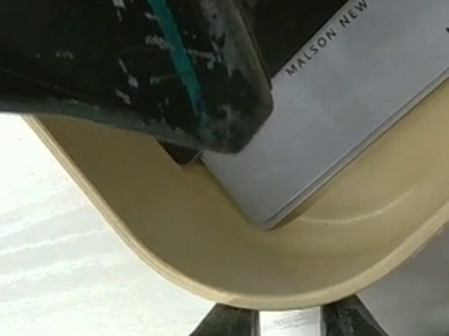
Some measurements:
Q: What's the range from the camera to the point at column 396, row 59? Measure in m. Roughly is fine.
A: Its depth is about 0.14 m.
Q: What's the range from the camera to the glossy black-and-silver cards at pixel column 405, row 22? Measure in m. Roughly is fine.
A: Its depth is about 0.14 m.
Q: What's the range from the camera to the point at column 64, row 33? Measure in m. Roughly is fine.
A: Its depth is about 0.09 m.
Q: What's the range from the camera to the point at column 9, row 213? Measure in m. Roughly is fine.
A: Its depth is about 0.20 m.
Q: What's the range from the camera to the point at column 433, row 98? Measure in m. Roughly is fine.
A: Its depth is about 0.14 m.
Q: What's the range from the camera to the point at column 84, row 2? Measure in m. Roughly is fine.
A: Its depth is about 0.09 m.
